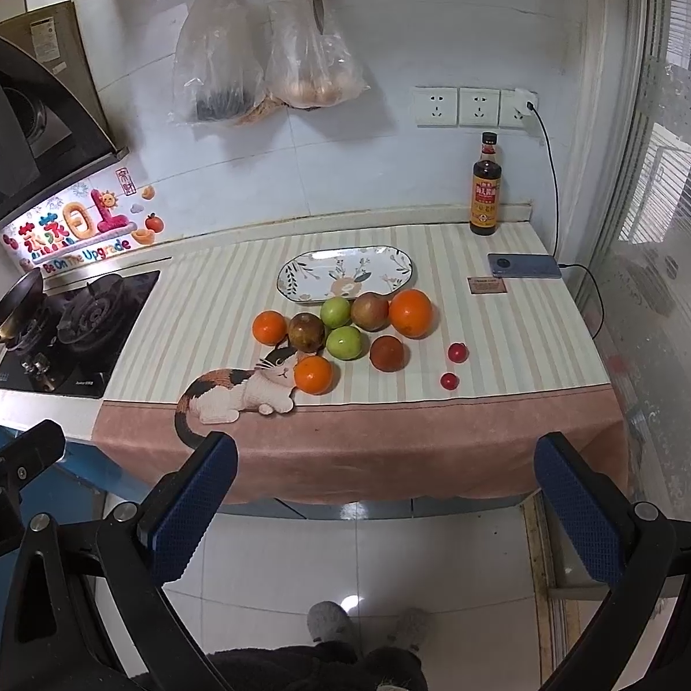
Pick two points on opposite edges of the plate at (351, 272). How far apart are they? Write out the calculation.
True size ≈ 27.7 cm
Edge pixels: (277, 280), (411, 266)
Size in the image = sqrt((411 - 277)^2 + (280 - 266)^2) = 135 px
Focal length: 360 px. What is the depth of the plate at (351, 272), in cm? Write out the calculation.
Distance = focal length * true size / size in the image = 360 * 27.7 / 135 = 73.9 cm
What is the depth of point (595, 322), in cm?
73.2
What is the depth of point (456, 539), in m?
1.042
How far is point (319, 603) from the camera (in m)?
0.905
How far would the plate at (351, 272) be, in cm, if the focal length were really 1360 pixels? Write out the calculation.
Distance = focal length * true size / size in the image = 1360 * 27.7 / 135 = 279.1 cm
